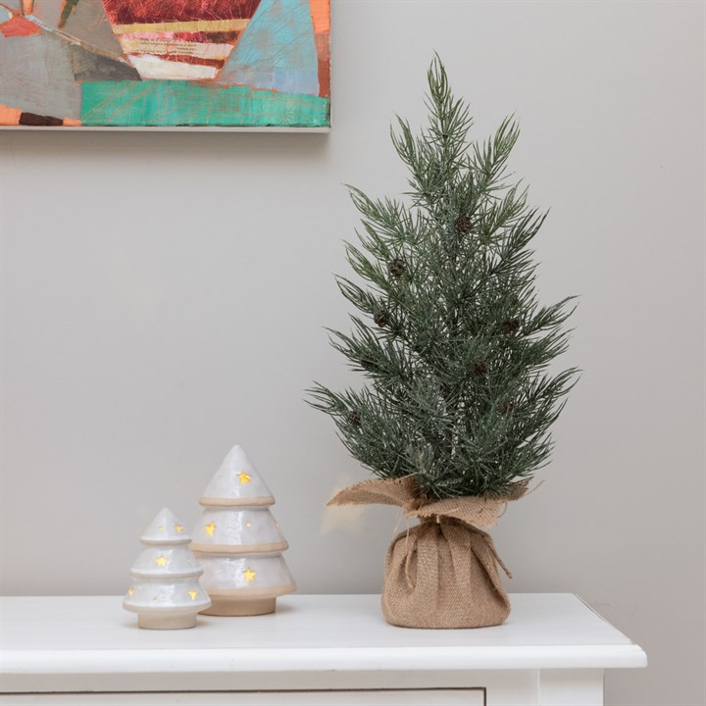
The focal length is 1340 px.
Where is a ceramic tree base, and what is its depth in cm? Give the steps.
Position in the image: (167, 620)
Endpoints: (137, 620), (195, 620)
Apparent size = 195 - 137 = 58 px
Actual size: about 6.0 cm
Distance from the camera = focal length * actual size / apparent size = 1340 * 6.0 / 58 = 138.6 cm
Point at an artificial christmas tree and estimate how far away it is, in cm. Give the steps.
Position in the image: (448, 364)
Endpoints: (436, 58), (444, 627)
Apparent size = sqrt((444 - 436)^2 + (627 - 58)^2) = 569 px
Actual size: about 59.8 cm
Distance from the camera = focal length * actual size / apparent size = 1340 * 59.8 / 569 = 140.8 cm
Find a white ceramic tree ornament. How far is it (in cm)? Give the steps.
Position in the image: (240, 542)
Endpoints: (230, 450), (248, 613)
Apparent size = sqrt((248 - 230)^2 + (613 - 450)^2) = 164 px
Actual size: about 17.8 cm
Distance from the camera = focal length * actual size / apparent size = 1340 * 17.8 / 164 = 145.4 cm
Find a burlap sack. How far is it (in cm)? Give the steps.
Position in the image: (439, 557)
Endpoints: (384, 480), (486, 626)
Apparent size = sqrt((486 - 384)^2 + (626 - 480)^2) = 178 px
Actual size: about 18.6 cm
Distance from the camera = focal length * actual size / apparent size = 1340 * 18.6 / 178 = 140.0 cm
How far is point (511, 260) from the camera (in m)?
1.42
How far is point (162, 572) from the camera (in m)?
1.38
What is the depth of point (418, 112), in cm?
168.1
